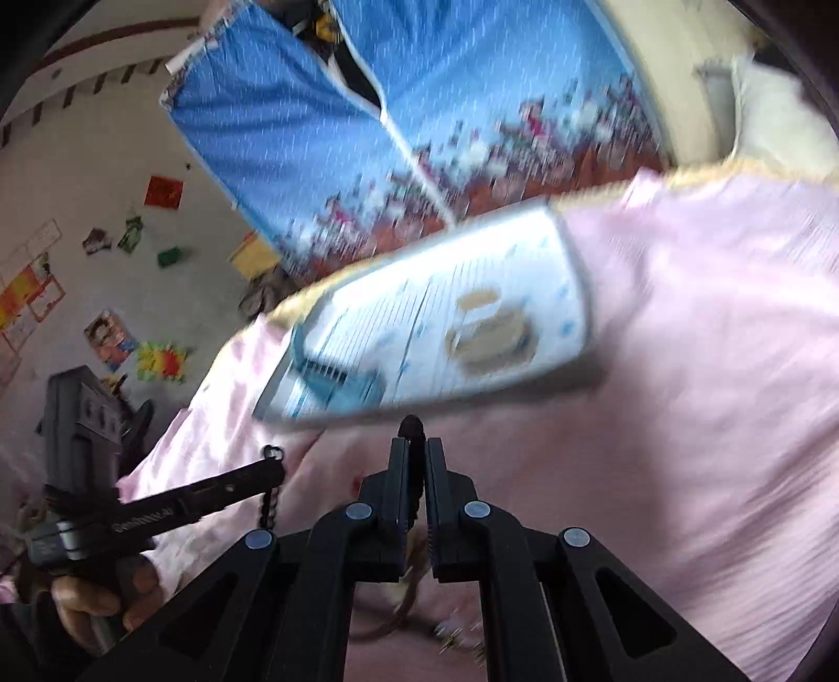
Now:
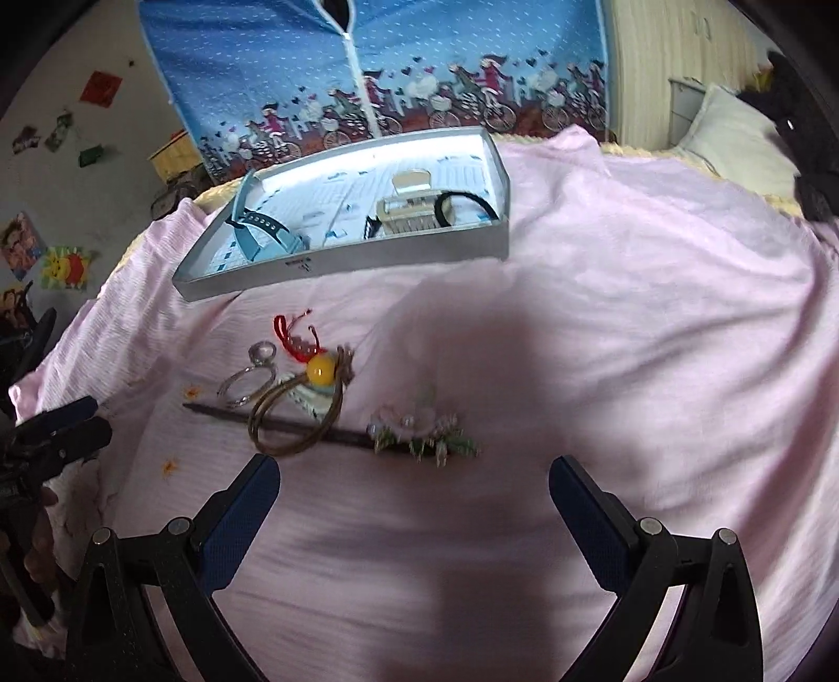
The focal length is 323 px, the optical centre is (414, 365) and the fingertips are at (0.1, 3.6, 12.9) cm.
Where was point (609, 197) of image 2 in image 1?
[697, 271]
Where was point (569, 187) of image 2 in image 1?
[654, 270]
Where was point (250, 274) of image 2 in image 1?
[326, 422]
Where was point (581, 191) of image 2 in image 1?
[668, 272]
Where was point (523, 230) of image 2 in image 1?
[613, 343]
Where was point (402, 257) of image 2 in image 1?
[484, 403]
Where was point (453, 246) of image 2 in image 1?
[536, 390]
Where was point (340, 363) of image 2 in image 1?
[416, 552]
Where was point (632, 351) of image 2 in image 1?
[740, 505]
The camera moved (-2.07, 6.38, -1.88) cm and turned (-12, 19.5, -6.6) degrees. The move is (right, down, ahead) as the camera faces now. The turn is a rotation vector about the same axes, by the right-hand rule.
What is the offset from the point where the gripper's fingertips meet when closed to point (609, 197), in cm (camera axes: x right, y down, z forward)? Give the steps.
In image 1: (697, 271)
Lens distortion: too large to triangulate
Depth by eye ≈ 21.1 cm
Right of the camera ≈ 16.6 cm
Down from the camera ≈ -14.3 cm
Offset = (right, down, depth) - fingertips = (16.6, -14.3, 21.1) - (0.1, 3.6, 12.9) = (16.5, -17.9, 8.2) cm
Between the fingers? no
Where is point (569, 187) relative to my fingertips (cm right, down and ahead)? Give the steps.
In image 1: (654, 270)
Lens distortion: too large to triangulate
Depth by eye ≈ 22.5 cm
Right of the camera ≈ 13.4 cm
Down from the camera ≈ -15.5 cm
Offset = (right, down, depth) - fingertips = (13.4, -15.5, 22.5) - (0.1, 3.6, 12.9) = (13.3, -19.1, 9.6) cm
Between the fingers? no
